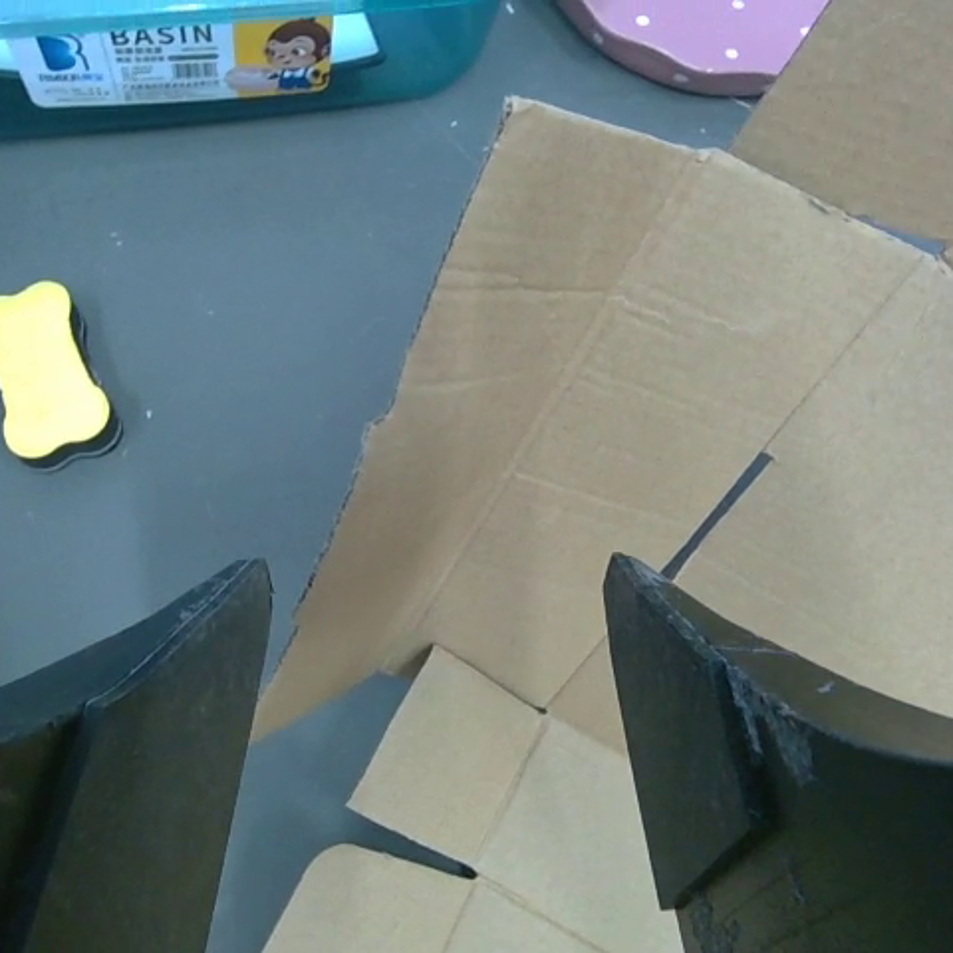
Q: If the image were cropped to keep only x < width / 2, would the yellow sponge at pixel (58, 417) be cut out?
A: no
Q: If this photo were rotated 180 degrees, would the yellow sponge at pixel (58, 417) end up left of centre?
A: no
